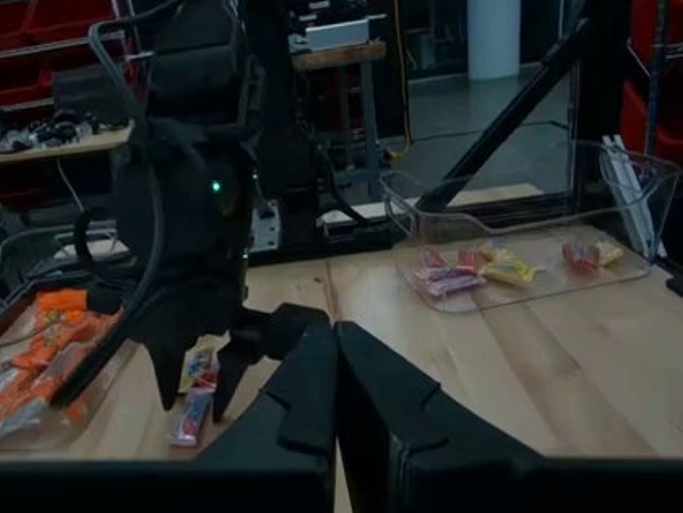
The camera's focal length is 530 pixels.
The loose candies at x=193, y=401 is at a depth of sixteen inches.
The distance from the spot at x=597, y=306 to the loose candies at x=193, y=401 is fifteen inches.
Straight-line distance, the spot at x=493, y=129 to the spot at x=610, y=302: nine inches.
